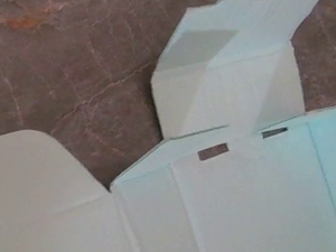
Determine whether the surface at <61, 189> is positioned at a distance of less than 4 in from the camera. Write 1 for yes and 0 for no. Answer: 0
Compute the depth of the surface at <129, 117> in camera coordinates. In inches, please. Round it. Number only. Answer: 8
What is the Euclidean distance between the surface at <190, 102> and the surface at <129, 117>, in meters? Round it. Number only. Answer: 0.04
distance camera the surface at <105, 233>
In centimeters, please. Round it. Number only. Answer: 19
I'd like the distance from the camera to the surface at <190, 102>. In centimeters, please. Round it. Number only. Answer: 24
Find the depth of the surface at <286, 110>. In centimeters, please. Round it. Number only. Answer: 27
